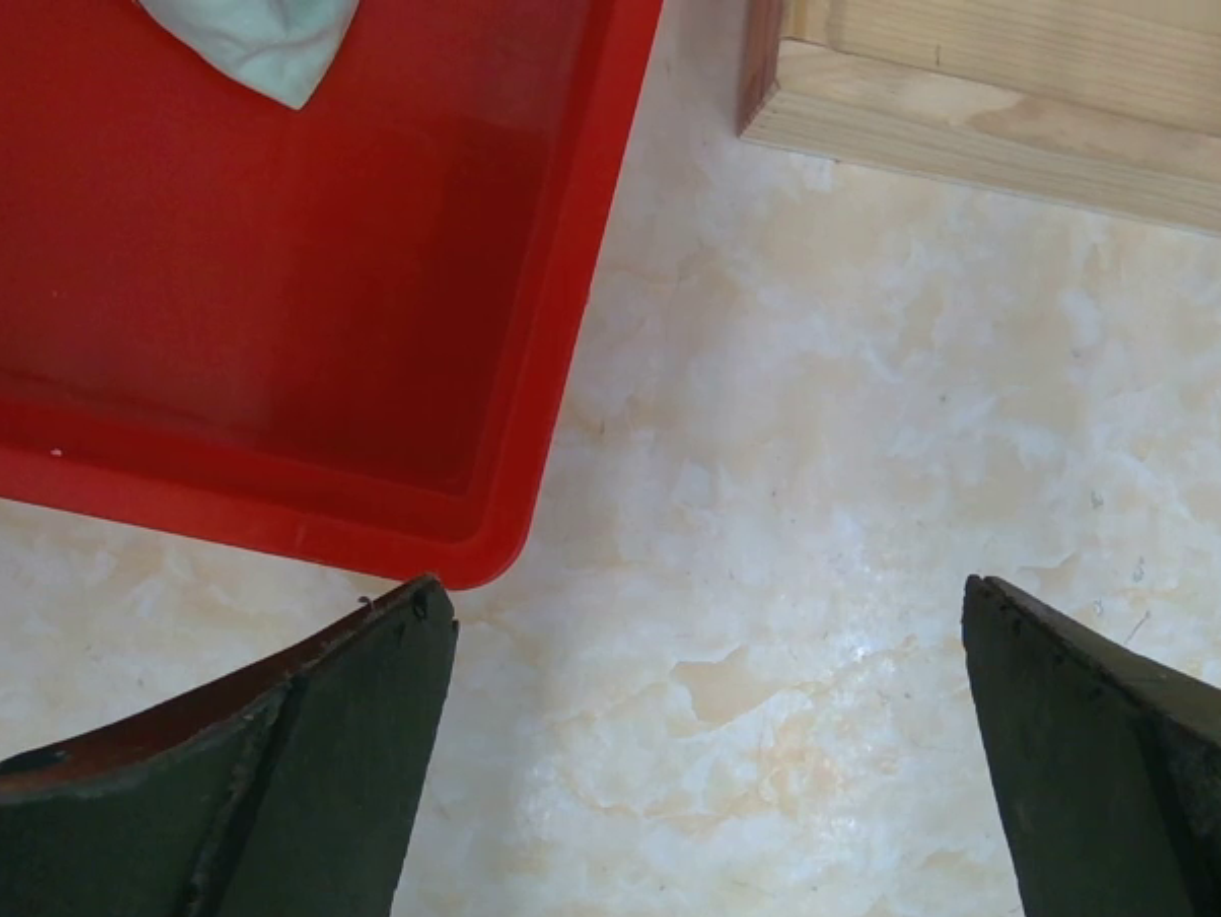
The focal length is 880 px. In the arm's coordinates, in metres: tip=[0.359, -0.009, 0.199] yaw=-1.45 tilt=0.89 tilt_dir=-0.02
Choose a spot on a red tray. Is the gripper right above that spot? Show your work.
Red tray: pixel (209, 303)
Spot straight below the gripper: (618, 540)
Gap right in the image ≈ -0.140 m
Gap up in the image ≈ 0.081 m
Image right, in the arm's axes = (cos(yaw), sin(yaw)) = (cos(-1.45), sin(-1.45)) = (0.121, -0.993)
Image up, in the arm's axes = (-sin(yaw), cos(yaw)) = (0.993, 0.121)
Move = gap right × image right + gap up × image up = -0.140 × (0.121, -0.993) + 0.081 × (0.993, 0.121) = (0.063, 0.149) m
Goal = tip + move = (0.359, -0.009) + (0.063, 0.149) = (0.422, 0.140) m
Distance to move = √(0.063² + 0.149²) = 0.162 m
Lined up (within 0.02 m)? 0.162 ≥ 0.02, so no
